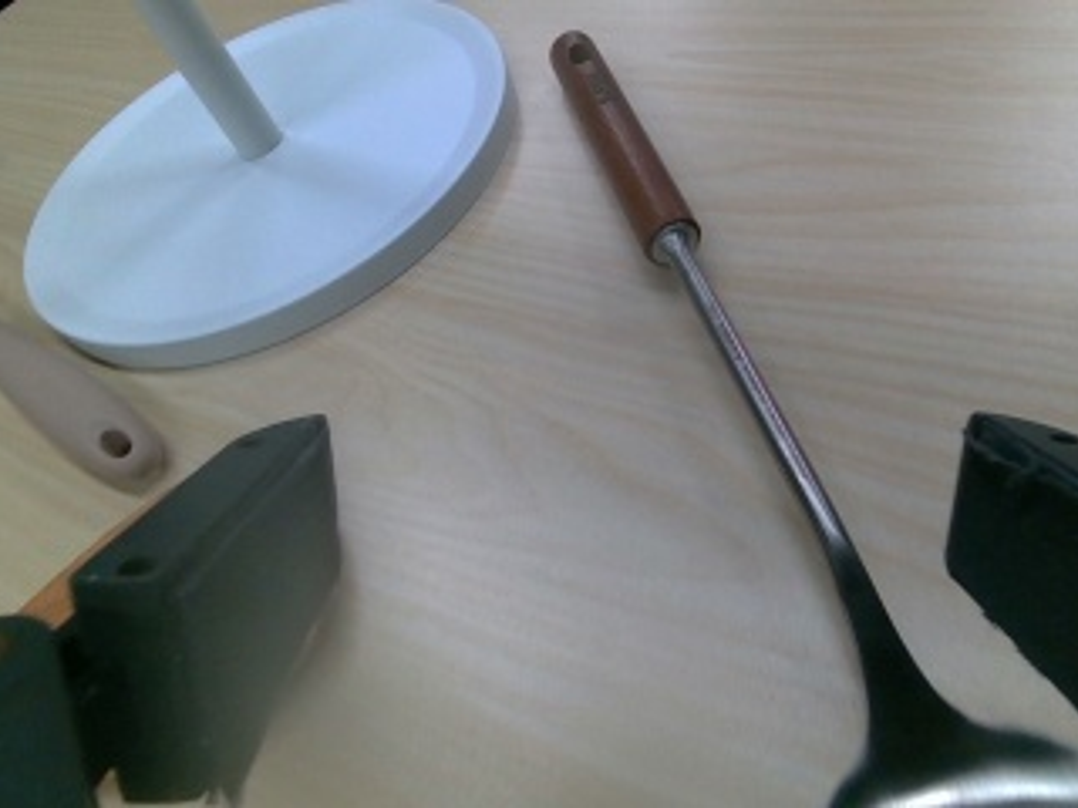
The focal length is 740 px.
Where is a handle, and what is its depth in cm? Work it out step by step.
Position in the image: (82, 415)
Edges: (28, 415), (78, 365)
Size in pixels = sqrt((78 - 28)^2 + (415 - 365)^2) = 71 px
Physical size: about 2.2 cm
Depth = focal length * physical size / size in pixels = 740 * 2.2 / 71 = 22.9 cm
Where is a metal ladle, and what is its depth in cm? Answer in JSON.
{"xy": [941, 762], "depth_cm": 13.3}
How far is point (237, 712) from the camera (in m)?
0.070
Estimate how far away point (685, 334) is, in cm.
20.3
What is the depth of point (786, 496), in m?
0.170
